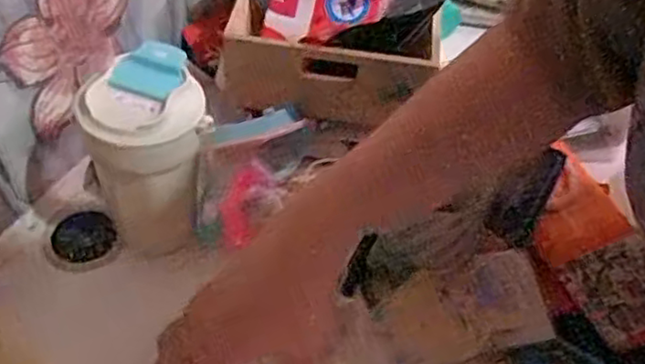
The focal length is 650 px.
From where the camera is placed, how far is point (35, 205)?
572 millimetres

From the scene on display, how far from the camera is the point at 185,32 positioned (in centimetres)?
67.9

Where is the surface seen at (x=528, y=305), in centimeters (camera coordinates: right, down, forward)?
(16.1, 9.6, 51.2)

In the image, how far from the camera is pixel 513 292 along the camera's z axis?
1.698 ft

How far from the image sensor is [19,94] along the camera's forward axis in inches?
19.61

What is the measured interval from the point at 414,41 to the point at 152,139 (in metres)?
0.27

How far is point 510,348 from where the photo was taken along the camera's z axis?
1.642 feet

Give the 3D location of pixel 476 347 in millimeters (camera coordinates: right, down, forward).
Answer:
(119, 127, 503)

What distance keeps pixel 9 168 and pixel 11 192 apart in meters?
0.02

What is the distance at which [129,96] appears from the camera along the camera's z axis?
1.510 feet

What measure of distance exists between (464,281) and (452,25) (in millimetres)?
367

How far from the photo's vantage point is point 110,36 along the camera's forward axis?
0.57m

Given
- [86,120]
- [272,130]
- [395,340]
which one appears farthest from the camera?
[272,130]

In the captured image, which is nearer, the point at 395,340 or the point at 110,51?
the point at 395,340

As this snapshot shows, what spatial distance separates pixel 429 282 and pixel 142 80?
270 mm

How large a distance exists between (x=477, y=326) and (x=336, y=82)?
0.24 metres

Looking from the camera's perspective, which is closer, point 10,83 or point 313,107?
point 10,83

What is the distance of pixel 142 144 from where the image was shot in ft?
1.46

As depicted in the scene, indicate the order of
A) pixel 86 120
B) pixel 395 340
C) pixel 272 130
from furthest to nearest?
pixel 272 130 > pixel 395 340 > pixel 86 120

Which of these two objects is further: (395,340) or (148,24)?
(148,24)

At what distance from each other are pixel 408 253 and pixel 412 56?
0.18 m

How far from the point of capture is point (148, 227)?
0.56m

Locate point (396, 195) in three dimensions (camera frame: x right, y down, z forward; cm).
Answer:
(5.9, 1.1, 51.9)
